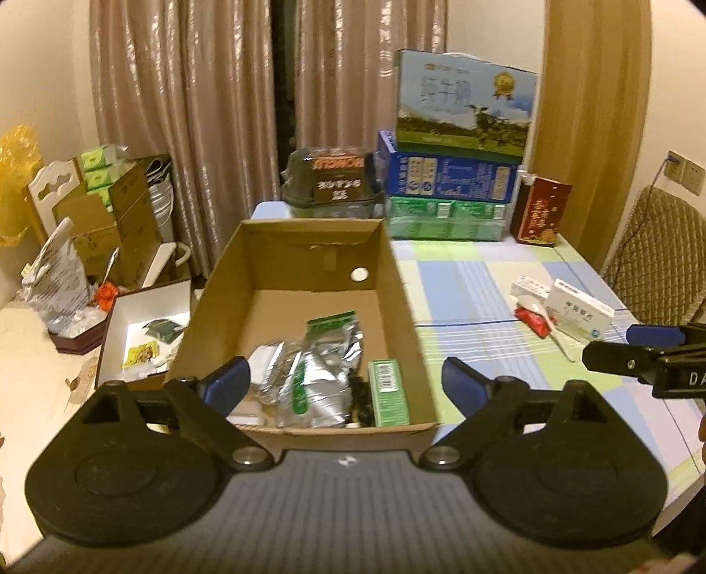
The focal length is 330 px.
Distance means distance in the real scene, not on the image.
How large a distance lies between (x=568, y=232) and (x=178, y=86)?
174.4 cm

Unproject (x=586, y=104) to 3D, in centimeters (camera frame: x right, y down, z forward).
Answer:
(69.7, -51.2, 66.4)

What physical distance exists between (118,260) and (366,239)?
36.45 inches

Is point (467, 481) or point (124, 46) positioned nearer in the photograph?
point (467, 481)

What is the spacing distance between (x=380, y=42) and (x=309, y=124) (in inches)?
21.01

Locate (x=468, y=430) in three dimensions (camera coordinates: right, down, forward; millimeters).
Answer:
(29, 35, 68)

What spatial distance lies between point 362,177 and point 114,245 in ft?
2.844

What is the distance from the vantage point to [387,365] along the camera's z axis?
0.341 m

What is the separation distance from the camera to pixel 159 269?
1180 mm

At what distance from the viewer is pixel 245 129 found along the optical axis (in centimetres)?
143.7

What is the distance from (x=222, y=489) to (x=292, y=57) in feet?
5.550

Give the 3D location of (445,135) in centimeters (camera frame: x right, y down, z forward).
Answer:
(18.5, -27.3, 55.7)

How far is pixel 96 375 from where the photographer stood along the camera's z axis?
54.5 centimetres

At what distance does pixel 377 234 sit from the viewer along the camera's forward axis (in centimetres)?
47.7

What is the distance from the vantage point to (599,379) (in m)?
0.370

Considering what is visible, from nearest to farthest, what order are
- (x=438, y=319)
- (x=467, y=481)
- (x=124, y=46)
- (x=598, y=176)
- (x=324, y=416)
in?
(x=467, y=481) → (x=324, y=416) → (x=438, y=319) → (x=598, y=176) → (x=124, y=46)

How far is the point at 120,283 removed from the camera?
960mm

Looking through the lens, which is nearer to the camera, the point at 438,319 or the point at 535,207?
the point at 438,319

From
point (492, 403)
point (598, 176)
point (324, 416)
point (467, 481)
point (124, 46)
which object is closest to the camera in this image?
point (467, 481)

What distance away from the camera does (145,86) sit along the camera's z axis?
122.6cm

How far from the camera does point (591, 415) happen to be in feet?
0.223

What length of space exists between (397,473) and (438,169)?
62.4 cm

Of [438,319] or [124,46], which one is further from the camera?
[124,46]
